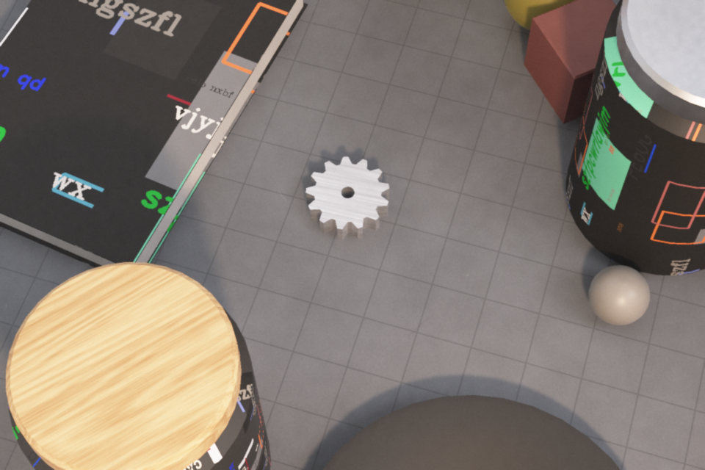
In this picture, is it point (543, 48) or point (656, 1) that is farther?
point (543, 48)

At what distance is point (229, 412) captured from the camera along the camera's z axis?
1.451 ft

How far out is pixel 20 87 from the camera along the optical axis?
625 millimetres

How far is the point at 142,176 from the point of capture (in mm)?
600

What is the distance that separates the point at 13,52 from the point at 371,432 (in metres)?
0.27

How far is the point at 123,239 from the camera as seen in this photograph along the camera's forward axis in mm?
584

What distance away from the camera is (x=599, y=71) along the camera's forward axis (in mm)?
518

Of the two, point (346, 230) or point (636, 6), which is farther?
point (346, 230)

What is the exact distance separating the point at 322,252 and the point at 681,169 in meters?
0.18

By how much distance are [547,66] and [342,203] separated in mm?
124

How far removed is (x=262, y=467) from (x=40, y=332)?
0.12 meters

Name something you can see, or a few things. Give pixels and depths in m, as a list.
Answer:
- jar (134, 377): 0.440 m
- block (567, 53): 0.603 m

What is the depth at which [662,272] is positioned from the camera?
0.58 m

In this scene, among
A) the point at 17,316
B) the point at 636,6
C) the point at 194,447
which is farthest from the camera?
the point at 17,316

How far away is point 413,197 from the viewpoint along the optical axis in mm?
613

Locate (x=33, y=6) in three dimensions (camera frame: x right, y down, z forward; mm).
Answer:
(-164, -118, 648)

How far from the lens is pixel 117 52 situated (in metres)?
0.63

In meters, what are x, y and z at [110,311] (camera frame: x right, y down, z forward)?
(-0.087, 0.028, 0.452)
